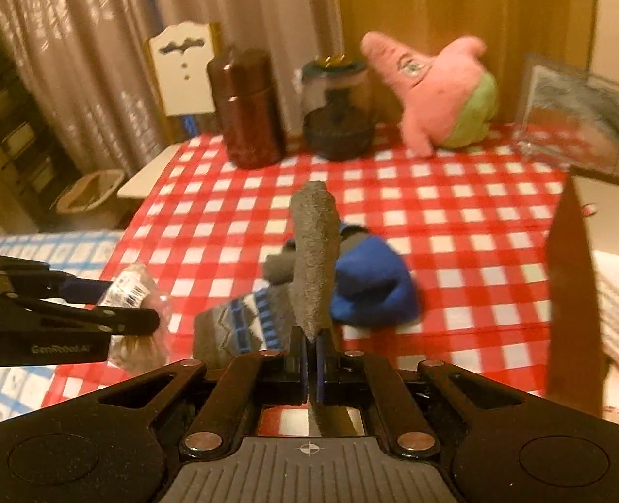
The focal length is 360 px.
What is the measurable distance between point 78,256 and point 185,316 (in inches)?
30.32

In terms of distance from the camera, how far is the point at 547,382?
0.275m

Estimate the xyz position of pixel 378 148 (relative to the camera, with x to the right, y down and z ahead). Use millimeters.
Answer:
(119, -178, 601)

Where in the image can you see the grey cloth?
(316, 264)

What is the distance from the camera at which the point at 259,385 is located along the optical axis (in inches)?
3.35

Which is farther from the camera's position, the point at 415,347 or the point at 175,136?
the point at 175,136

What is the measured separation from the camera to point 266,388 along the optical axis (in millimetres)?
87

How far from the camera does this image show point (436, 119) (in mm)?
516

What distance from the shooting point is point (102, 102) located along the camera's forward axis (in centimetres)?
149.0

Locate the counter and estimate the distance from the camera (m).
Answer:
(455, 224), 0.446 m

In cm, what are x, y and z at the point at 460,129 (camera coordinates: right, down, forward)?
(24.0, -19.3, 51.9)

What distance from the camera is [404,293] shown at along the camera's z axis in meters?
0.335

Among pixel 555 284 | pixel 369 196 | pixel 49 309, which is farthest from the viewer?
pixel 369 196

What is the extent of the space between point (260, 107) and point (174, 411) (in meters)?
0.546

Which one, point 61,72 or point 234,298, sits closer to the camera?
point 234,298

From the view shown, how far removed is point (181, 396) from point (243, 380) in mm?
15

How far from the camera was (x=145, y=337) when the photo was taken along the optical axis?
8.59 inches

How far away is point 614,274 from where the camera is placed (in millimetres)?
334

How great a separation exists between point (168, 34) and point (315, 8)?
58.9 cm
